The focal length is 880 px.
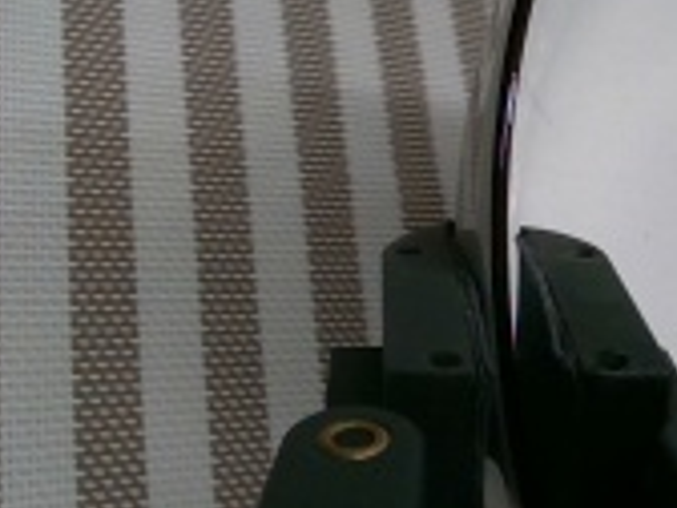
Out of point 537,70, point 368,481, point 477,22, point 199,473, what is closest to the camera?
point 368,481

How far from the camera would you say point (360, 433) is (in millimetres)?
69

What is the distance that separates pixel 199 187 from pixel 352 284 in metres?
0.036

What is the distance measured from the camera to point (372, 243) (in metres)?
0.183

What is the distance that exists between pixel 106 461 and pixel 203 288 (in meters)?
0.035

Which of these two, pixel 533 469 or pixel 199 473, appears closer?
pixel 533 469

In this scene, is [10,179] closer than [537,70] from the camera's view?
No

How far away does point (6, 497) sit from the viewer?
0.463 ft

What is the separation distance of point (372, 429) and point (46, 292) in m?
0.099

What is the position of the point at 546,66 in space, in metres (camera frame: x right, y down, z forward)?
(0.028, -0.025, 0.115)

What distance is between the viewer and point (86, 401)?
0.150 meters

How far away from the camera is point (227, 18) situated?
18.4 centimetres

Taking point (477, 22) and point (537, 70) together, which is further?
point (477, 22)

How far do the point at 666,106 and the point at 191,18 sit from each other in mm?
98

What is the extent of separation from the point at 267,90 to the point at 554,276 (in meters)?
0.112

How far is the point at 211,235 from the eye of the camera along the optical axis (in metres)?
0.168

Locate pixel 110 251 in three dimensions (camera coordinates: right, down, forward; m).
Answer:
(-0.040, 0.000, 0.159)

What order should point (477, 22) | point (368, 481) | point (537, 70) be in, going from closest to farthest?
point (368, 481) → point (537, 70) → point (477, 22)

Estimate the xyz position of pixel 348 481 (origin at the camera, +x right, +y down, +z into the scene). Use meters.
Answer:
(0.001, 0.017, 0.064)

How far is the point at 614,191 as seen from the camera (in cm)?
12.1

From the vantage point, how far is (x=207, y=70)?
0.586ft

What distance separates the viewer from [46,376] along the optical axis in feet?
0.488

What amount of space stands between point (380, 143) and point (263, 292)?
0.148 feet
